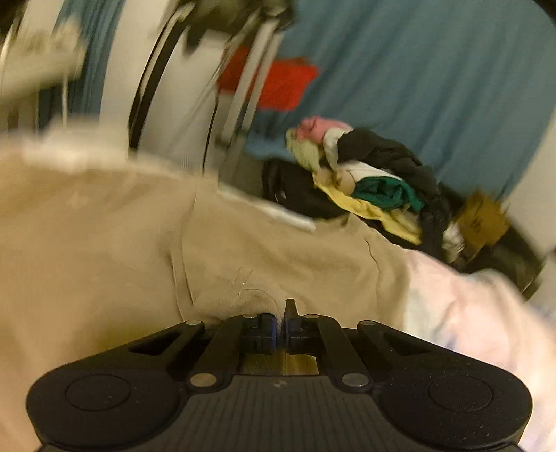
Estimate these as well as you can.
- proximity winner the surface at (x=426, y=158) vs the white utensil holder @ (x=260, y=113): Not in frame.
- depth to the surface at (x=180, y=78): 114.0cm.
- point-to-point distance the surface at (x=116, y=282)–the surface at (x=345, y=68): 130.8cm.
